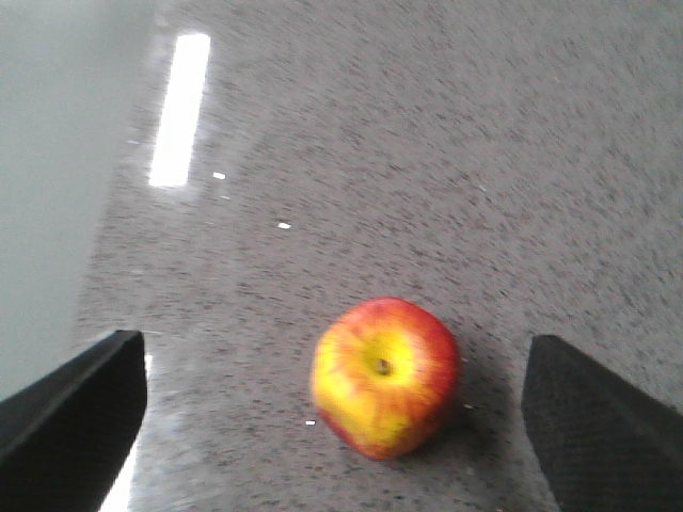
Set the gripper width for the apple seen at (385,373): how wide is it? That'd be about 7.0 cm.
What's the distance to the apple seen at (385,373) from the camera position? Around 22.9 cm.
